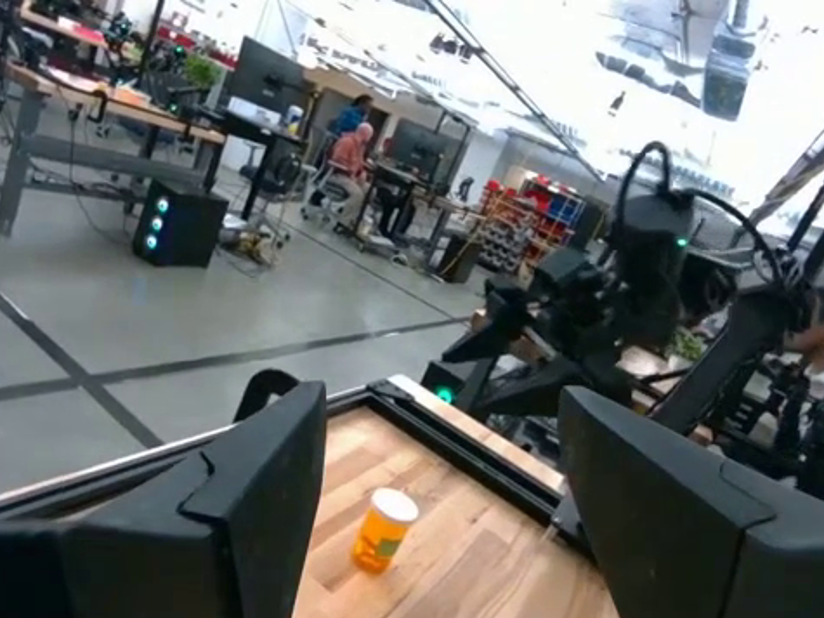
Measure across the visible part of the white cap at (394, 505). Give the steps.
Actual size: about 4.4 cm
Edge pixels: (378, 489), (411, 522)
Size in the image = sqrt((411 - 378)^2 + (522 - 489)^2) = 47 px
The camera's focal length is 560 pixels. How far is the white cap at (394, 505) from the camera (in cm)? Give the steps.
Depth = focal length * actual size / size in the image = 560 * 4.4 / 47 = 52.4 cm
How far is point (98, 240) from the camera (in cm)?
357.2
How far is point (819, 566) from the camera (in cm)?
5.0
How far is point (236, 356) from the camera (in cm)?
285.0
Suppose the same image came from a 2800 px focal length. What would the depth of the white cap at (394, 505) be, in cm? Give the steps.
Depth = focal length * actual size / size in the image = 2800 * 4.4 / 47 = 262.1 cm
